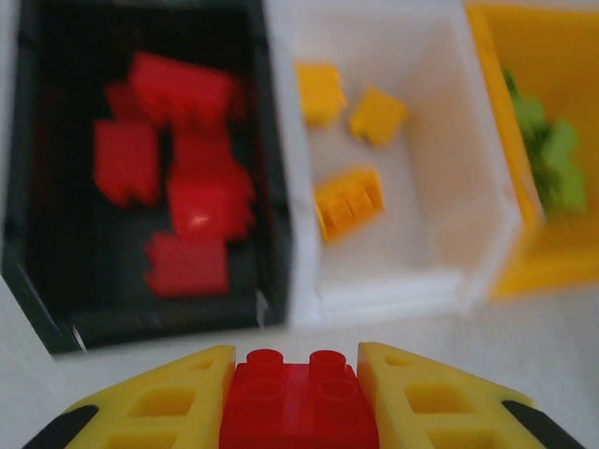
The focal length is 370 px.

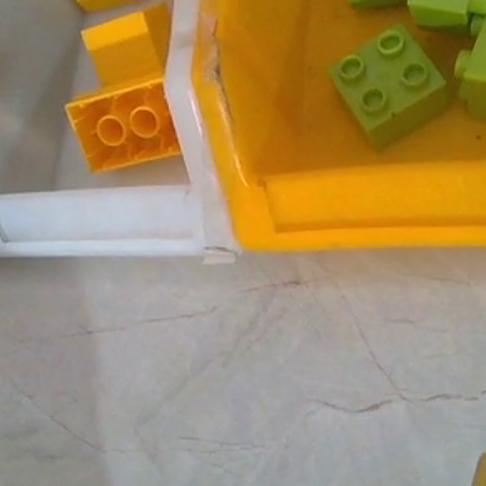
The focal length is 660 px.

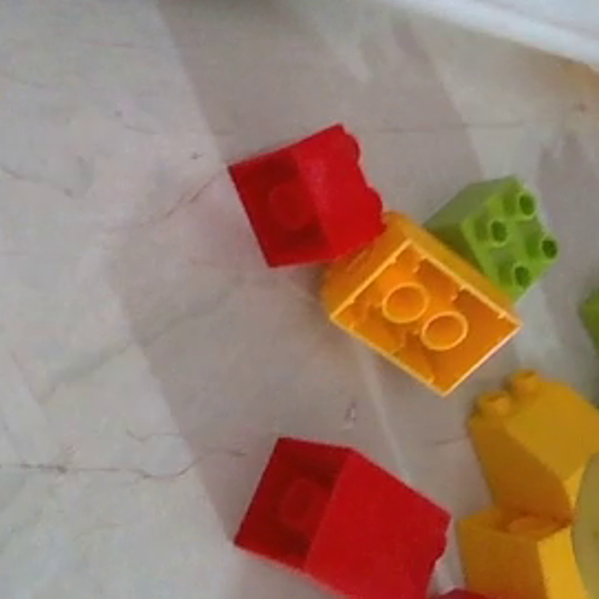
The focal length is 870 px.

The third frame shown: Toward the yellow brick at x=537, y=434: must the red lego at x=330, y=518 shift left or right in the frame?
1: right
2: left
1
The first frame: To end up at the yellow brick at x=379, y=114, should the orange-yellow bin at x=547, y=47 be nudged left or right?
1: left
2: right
1
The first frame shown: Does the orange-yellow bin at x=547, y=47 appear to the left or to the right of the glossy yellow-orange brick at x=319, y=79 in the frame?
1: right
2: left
1
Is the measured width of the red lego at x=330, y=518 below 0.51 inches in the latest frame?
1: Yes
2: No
2
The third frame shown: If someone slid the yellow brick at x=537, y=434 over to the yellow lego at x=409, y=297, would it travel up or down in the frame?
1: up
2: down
1
